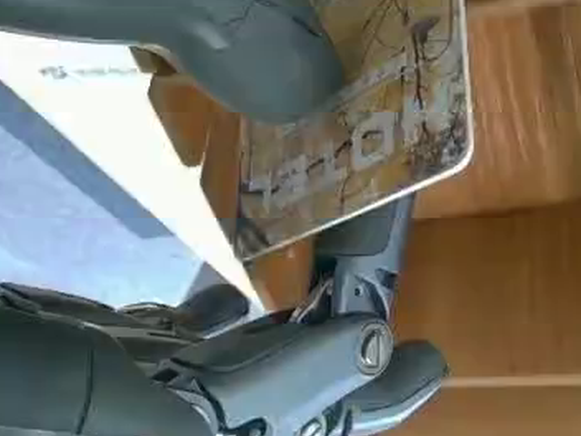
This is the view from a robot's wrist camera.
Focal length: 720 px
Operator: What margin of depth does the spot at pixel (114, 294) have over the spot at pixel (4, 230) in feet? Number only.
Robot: 1.3
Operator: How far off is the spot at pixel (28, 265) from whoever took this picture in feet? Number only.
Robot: 8.1
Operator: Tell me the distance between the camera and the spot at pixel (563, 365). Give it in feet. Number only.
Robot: 0.6
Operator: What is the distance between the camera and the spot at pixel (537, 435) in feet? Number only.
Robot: 0.7
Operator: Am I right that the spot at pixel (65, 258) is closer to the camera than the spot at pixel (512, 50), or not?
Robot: no
